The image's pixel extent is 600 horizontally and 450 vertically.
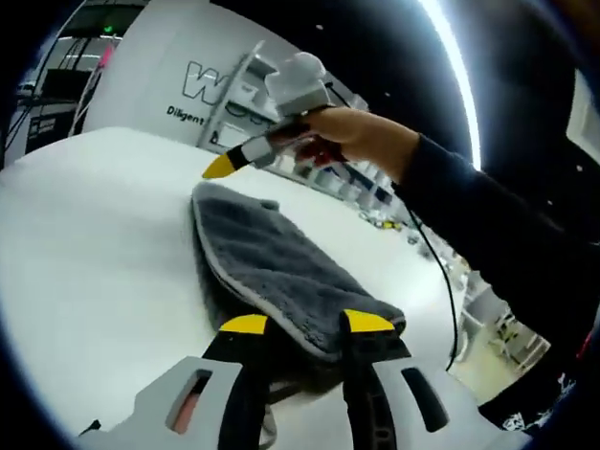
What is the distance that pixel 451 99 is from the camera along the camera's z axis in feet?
6.269

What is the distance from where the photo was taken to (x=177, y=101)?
1805 mm

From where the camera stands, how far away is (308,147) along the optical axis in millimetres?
267

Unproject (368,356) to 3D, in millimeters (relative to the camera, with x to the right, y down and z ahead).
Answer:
(28, 54, 67)

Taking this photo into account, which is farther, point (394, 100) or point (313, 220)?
point (394, 100)

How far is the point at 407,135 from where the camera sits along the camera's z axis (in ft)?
0.610

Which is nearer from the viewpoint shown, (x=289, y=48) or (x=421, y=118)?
(x=289, y=48)

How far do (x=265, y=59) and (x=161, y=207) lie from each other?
2.229 metres

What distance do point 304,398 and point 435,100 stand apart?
11.603 feet

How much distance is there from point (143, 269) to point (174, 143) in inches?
35.02

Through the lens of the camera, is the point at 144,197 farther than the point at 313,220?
No

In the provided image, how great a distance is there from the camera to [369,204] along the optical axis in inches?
148.45

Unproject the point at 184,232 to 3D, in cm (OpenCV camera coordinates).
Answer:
(-13.6, 0.9, 21.2)

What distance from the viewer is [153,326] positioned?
0.093m

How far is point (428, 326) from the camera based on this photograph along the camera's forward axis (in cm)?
25.5

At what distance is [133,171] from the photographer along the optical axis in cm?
27.8

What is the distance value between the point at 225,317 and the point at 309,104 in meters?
0.226
